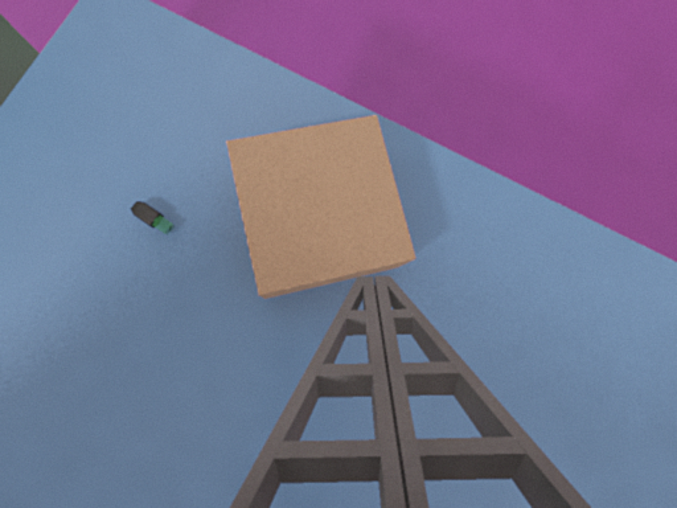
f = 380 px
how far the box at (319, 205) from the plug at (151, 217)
15.9 cm.

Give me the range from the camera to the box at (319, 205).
31.7 cm.

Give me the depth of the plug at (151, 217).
34.6 cm.

